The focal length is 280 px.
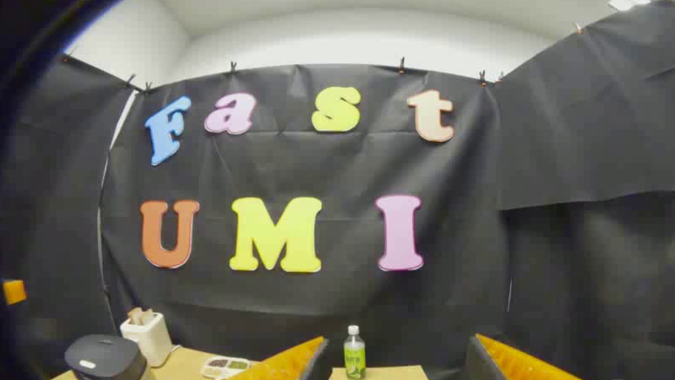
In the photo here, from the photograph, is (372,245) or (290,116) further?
(290,116)

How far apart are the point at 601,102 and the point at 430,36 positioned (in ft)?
3.823

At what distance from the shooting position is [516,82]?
974 millimetres

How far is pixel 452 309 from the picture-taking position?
35.56 inches

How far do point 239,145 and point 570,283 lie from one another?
1.357 metres

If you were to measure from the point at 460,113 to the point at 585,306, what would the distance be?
1.037 metres

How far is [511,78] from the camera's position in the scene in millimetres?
1018

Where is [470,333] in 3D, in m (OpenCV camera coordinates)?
(0.516, 0.650, 0.853)

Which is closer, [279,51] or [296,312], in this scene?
[296,312]

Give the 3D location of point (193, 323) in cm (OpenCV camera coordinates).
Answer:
(-63.6, 56.6, 88.2)

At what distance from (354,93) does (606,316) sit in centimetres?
133.6

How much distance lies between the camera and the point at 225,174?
1.075 m

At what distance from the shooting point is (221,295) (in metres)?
0.929

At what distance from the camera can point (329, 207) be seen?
104.2 cm

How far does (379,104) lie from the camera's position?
3.813ft

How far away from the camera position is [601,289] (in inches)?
16.98
